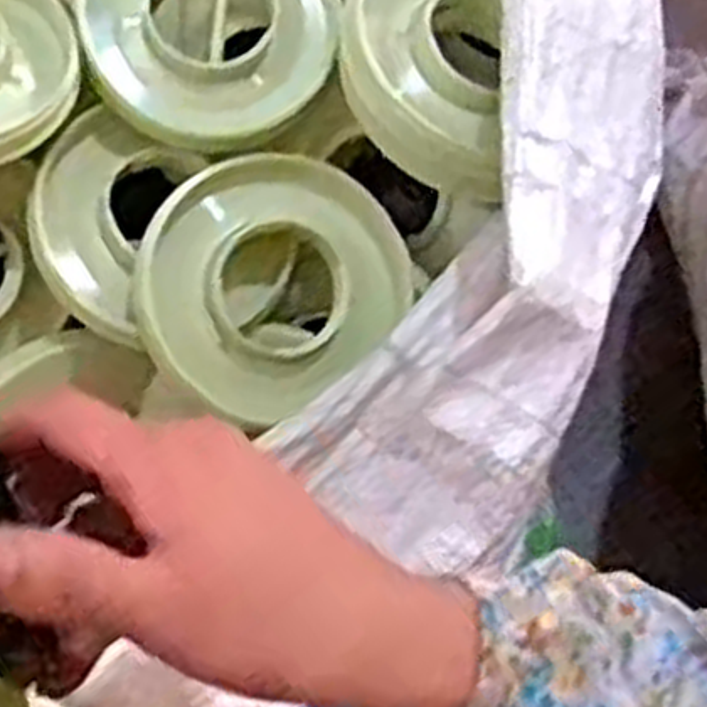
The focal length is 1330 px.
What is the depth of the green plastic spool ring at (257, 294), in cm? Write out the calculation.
Endpoints: (132, 294), (416, 294)
Real size ≈ 13.5 cm
Size in the image = 416 - 132 = 284 px
Depth = focal length × real size / size in the image = 1330 × 13.5 / 284 = 63.2 cm
